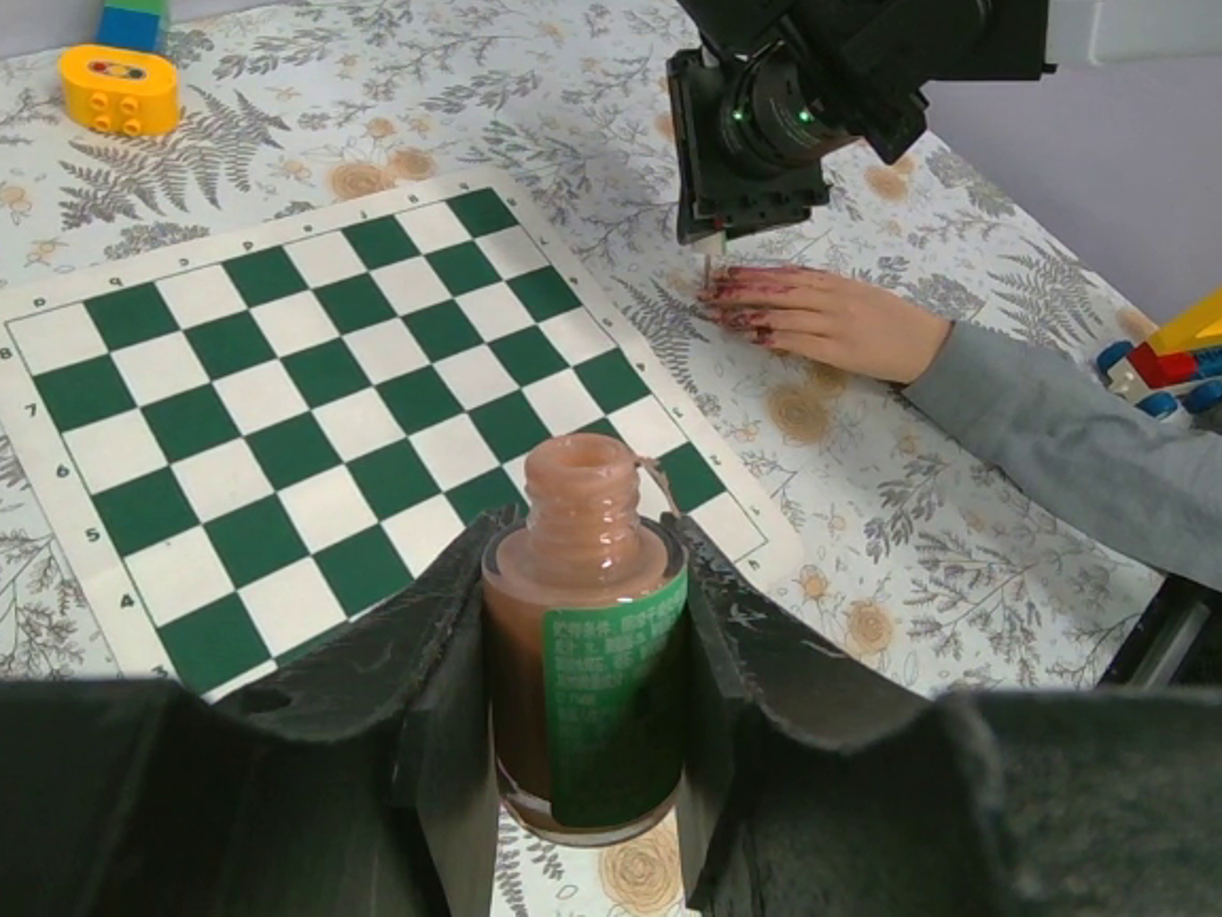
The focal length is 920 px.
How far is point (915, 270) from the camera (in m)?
0.702
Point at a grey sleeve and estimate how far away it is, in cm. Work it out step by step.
Pixel: (1206, 508)
Opposite edges: (1088, 534), (1140, 413)
Size in the image = √((1140 - 1088)² + (534 - 413)²) = 132 px
True size ≈ 8.7 cm
Depth = focal length × true size / size in the image = 920 × 8.7 / 132 = 60.6 cm
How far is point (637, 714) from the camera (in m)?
0.105
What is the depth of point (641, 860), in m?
0.403
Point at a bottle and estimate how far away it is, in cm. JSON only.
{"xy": [586, 678], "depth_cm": 10.2}
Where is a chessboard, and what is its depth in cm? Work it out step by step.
Pixel: (281, 387)
Opposite edges: (39, 502), (660, 365)
Size in the image = √((660 - 39)² + (502 - 365)²) = 636 px
True size ≈ 33.8 cm
Depth = focal length × true size / size in the image = 920 × 33.8 / 636 = 48.9 cm
